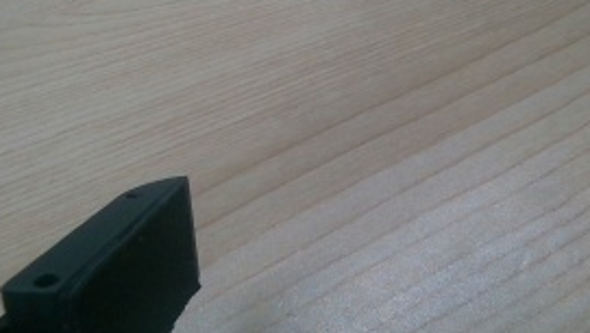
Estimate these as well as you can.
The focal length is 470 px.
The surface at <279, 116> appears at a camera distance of 15.3 centimetres.
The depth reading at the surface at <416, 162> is 13.7 centimetres.
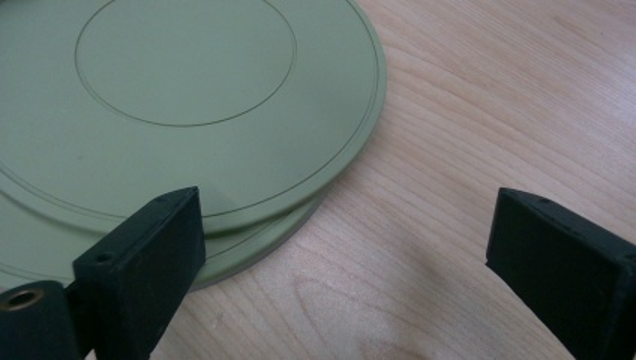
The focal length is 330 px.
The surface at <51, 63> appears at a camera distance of 10.4 centimetres.
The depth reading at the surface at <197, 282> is 9.9 centimetres.
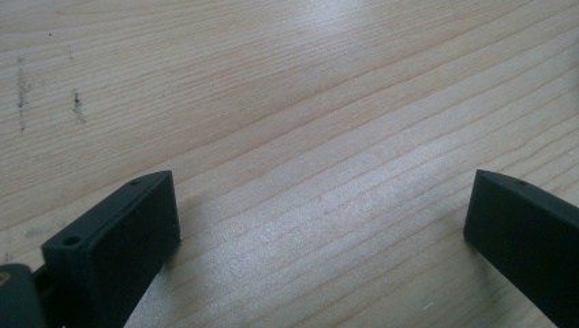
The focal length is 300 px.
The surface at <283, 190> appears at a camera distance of 10.5 centimetres.
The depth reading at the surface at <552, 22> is 14.2 centimetres.
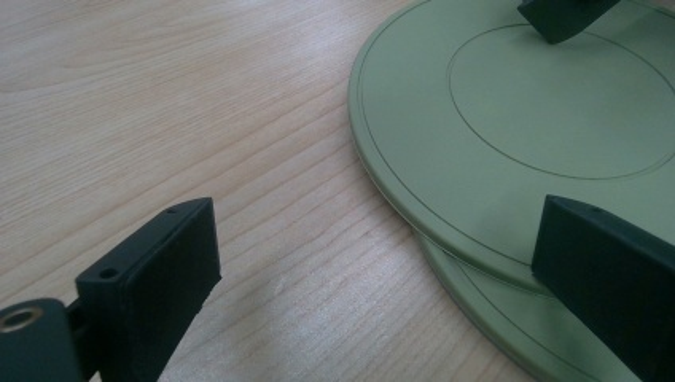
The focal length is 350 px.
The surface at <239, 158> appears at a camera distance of 14.2 centimetres.
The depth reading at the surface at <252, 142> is 14.6 centimetres.
